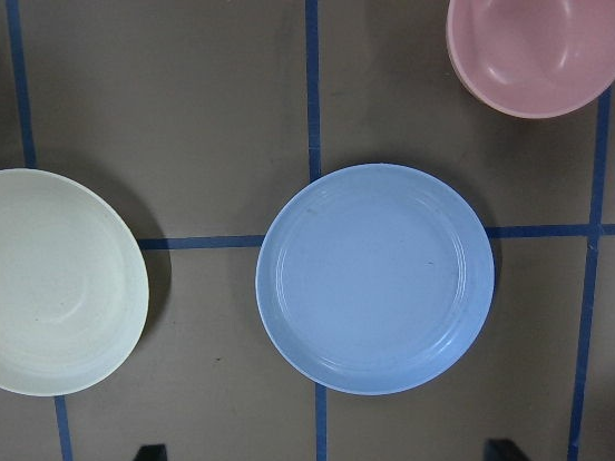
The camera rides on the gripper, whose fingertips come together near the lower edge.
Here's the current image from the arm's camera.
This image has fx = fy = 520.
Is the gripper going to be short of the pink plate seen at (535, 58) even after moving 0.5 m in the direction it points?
no
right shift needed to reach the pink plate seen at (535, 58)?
yes
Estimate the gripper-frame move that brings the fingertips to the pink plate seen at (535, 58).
right 0.189 m, up 0.196 m, forward 0.279 m
